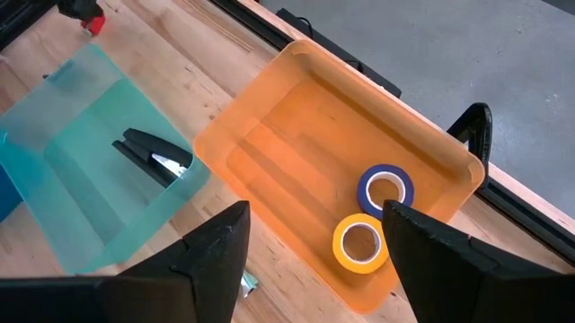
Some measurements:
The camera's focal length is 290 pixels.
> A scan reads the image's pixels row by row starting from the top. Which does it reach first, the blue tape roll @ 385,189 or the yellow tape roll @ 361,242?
The blue tape roll
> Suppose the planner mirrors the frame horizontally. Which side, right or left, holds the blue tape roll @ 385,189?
Left
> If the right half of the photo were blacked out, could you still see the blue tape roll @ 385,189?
No
